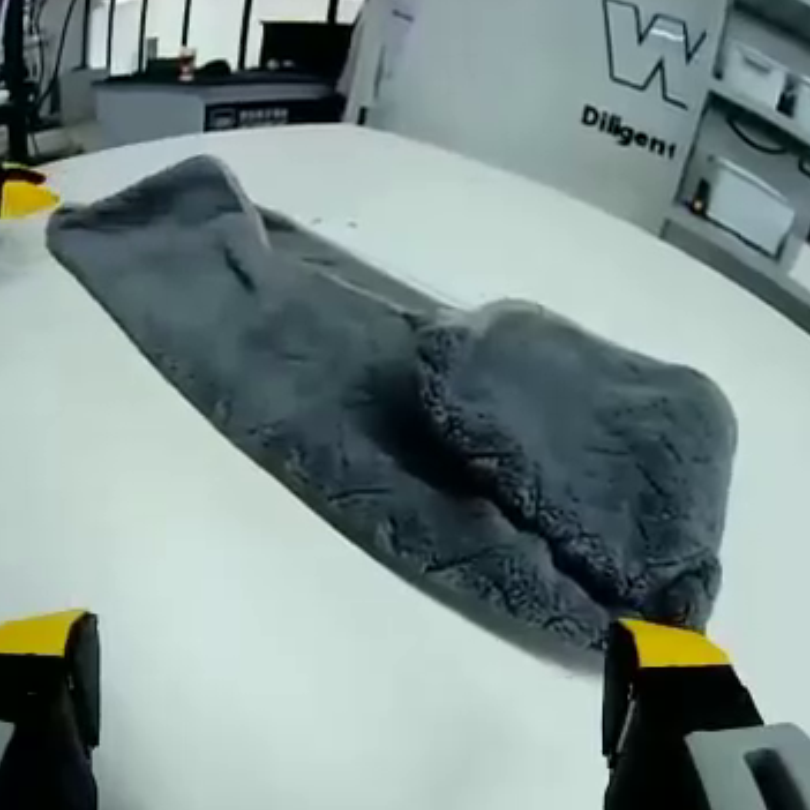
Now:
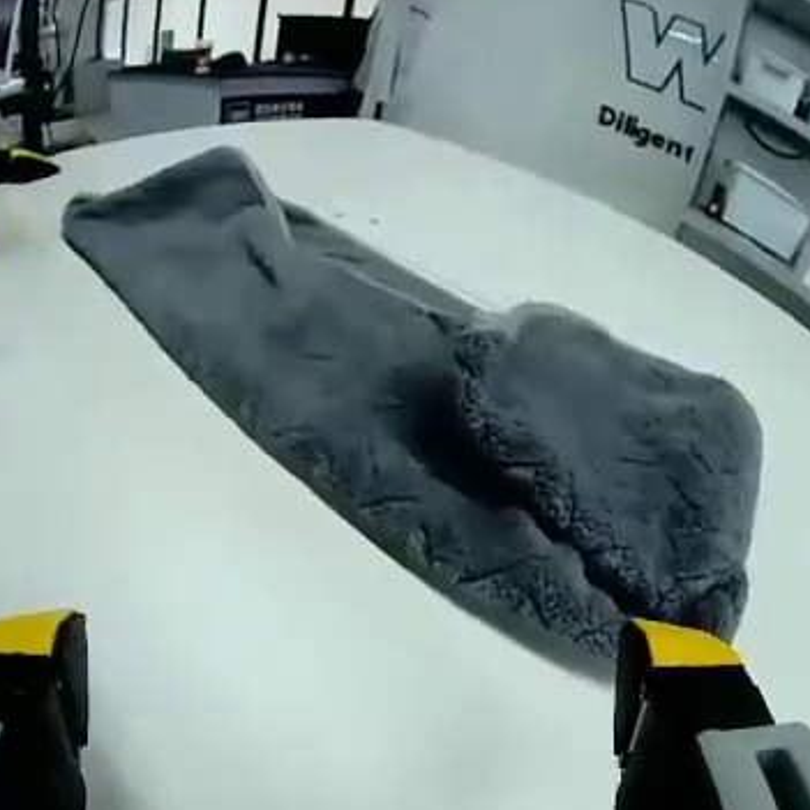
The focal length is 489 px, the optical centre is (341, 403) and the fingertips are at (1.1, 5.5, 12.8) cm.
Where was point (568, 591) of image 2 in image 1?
[535, 579]
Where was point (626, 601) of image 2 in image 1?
[595, 588]
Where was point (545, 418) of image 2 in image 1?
[511, 410]
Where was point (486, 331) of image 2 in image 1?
[450, 327]
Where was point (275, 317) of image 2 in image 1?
[252, 319]
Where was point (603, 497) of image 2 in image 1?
[569, 486]
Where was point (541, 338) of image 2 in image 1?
[517, 335]
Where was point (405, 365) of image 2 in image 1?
[376, 363]
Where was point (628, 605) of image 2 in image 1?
[598, 593]
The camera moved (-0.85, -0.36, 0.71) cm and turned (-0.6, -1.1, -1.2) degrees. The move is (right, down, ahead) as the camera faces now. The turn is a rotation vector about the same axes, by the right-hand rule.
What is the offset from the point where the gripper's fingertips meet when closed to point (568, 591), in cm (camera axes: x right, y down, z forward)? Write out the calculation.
Match in image 1: (535, 579)
Lens distortion: too large to triangulate
Estimated depth ~ 14.8 cm
Right of the camera ~ 7.9 cm
Down from the camera ~ 6.6 cm
From the fingertips = (right, down, depth) - fingertips = (7.9, 6.6, 14.8) - (1.1, 5.5, 12.8) = (6.8, 1.1, 2.0) cm
Would closing now pinch that exact spot? no
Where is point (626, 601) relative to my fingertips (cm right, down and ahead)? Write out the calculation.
Match in image 1: (595, 588)
Lens distortion: too large to triangulate
Estimated depth ~ 14.5 cm
Right of the camera ~ 10.3 cm
Down from the camera ~ 7.2 cm
From the fingertips = (right, down, depth) - fingertips = (10.3, 7.2, 14.5) - (1.1, 5.5, 12.8) = (9.2, 1.7, 1.7) cm
Would closing now pinch that exact spot? no
